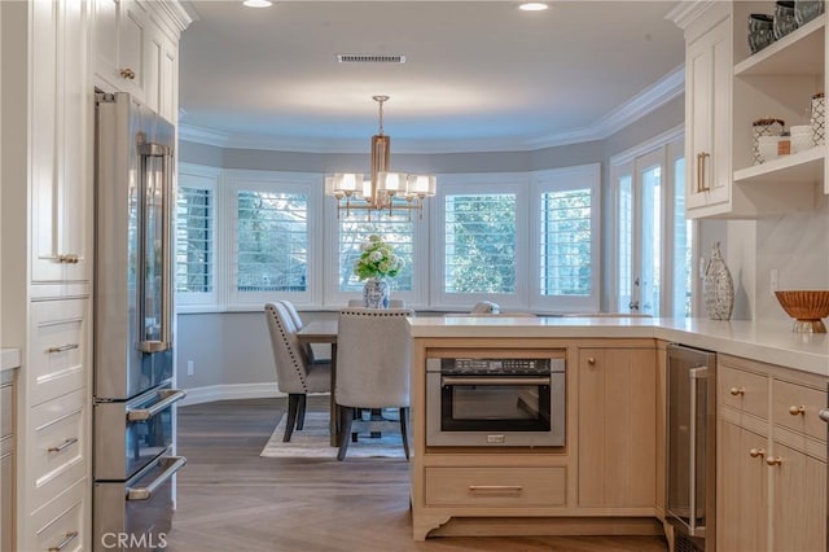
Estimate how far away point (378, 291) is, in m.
6.168
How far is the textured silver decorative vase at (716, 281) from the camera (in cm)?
400.8
